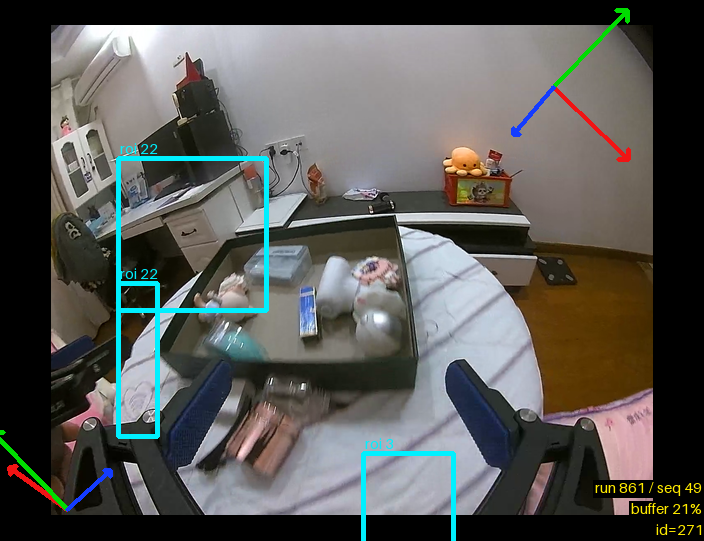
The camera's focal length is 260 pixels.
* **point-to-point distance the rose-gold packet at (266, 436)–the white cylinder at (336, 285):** 16 cm.
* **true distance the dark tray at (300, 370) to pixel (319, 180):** 127 cm.
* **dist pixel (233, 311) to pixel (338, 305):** 14 cm.
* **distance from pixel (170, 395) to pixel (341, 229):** 33 cm.
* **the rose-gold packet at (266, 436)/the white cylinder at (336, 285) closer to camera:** The rose-gold packet.
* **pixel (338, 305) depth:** 27 cm.
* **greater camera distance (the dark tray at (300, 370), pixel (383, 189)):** Pixel (383, 189).
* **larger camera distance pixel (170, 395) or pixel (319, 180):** Pixel (319, 180).
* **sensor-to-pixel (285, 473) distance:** 16 cm.
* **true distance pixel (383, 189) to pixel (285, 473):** 141 cm.
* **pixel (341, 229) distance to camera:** 38 cm.
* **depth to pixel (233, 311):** 29 cm.
